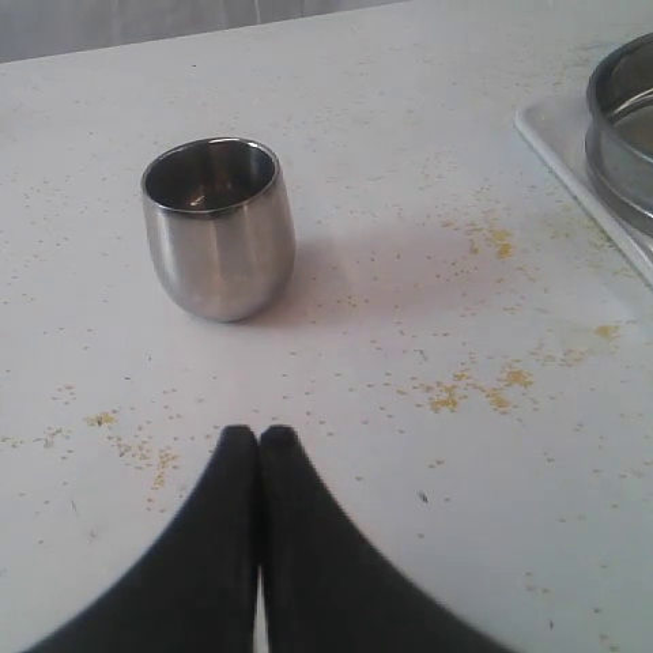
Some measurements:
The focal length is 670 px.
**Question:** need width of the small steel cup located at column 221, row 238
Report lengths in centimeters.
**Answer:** 7.1cm.

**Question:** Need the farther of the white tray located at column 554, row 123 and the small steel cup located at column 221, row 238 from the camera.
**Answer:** The white tray.

